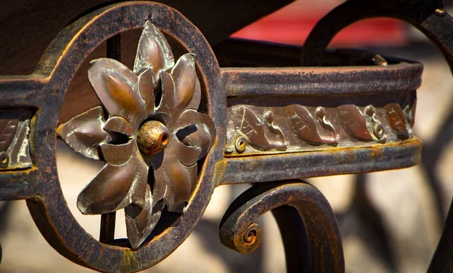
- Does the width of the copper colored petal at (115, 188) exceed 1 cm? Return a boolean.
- True
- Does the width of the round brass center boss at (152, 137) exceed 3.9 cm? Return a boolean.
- False
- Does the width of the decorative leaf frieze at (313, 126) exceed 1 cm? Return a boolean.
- True
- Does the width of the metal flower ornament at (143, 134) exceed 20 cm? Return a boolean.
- False
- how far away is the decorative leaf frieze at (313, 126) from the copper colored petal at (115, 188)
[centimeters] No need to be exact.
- 18 cm
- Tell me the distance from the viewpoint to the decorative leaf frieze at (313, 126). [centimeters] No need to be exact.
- 82 cm
